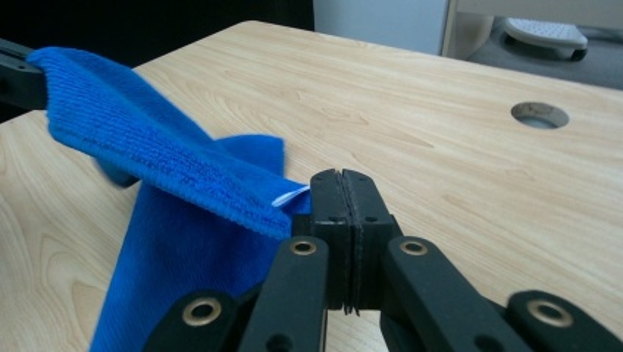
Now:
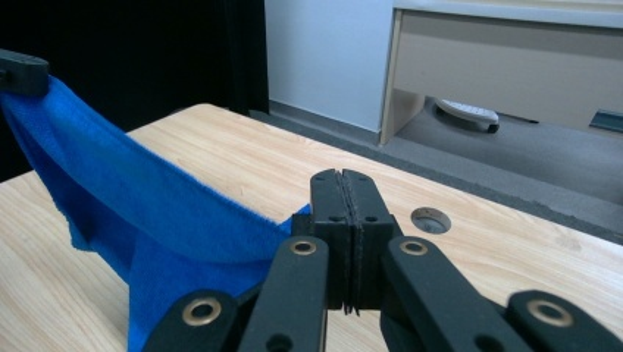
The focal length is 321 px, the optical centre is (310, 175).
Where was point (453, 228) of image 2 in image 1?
[572, 122]
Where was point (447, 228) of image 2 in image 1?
[562, 123]
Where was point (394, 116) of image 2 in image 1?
[456, 47]
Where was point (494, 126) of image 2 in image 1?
[580, 52]
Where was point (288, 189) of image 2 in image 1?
[353, 92]
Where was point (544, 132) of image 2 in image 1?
out of view
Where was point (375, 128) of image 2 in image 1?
hidden
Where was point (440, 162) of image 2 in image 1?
hidden
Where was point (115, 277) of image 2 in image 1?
hidden
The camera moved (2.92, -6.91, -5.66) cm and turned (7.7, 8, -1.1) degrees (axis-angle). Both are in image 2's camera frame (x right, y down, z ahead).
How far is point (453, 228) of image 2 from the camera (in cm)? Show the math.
Same point in image 1: (572, 122)
Lens distortion: small
With the camera's turn undone = (572, 122) rotated by (-7.7, -8, 1.1) degrees = (503, 173)
Shift in y = 173 - 228 = -55 px
Pixels from centre = 173 - 175 = -2 px
Depth = (focal length · move down - pixels from centre · move ahead) / shift = (321 · (-6.91) - (-2) · (-5.66)) / (-55) = (-2218.11 - 11.32) / (-55) = -2229.43 / (-55) = 40.5 cm
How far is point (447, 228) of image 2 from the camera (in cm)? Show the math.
Same point in image 1: (562, 123)
Lens distortion: small
With the camera's turn undone = (562, 123) rotated by (-7.7, -8, 1.1) degrees = (495, 173)
Shift in y = 173 - 228 = -55 px
Pixels from centre = 173 - 175 = -2 px
Depth = (focal length · move down - pixels from centre · move ahead) / shift = (321 · (-6.91) - (-2) · (-5.66)) / (-55) = (-2218.11 - 11.32) / (-55) = -2229.43 / (-55) = 40.5 cm
